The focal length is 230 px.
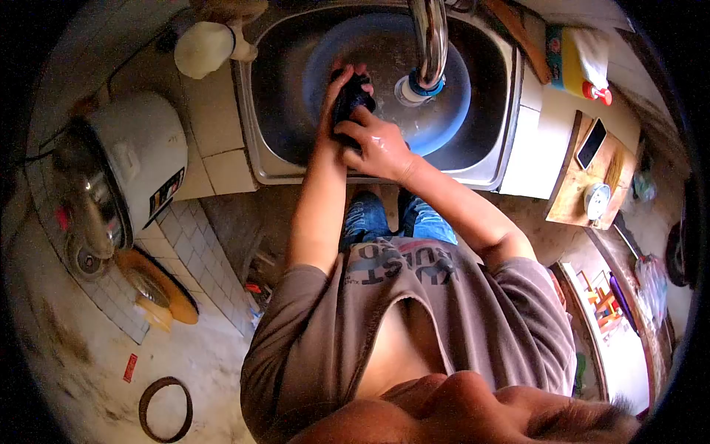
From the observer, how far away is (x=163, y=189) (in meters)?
0.323

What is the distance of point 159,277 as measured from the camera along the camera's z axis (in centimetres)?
69.3

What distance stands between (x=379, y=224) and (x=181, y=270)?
2.439ft

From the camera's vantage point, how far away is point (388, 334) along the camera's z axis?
0.778ft

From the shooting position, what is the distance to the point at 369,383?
19.1 cm

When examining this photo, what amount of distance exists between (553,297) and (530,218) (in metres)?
1.436

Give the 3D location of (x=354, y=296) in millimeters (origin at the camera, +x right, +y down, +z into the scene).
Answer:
(5, 77, 267)

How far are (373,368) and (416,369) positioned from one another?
0.146 feet

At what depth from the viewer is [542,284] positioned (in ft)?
0.646

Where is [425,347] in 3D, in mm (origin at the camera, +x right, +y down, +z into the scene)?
(84, 128, 221)

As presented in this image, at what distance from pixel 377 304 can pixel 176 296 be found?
0.953 m

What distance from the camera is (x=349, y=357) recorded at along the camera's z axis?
20.3cm

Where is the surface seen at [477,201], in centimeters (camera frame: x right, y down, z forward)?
(19.8, -4.7, 31.3)

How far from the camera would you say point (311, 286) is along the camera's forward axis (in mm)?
276

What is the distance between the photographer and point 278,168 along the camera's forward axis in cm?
43.6

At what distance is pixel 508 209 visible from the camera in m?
1.176
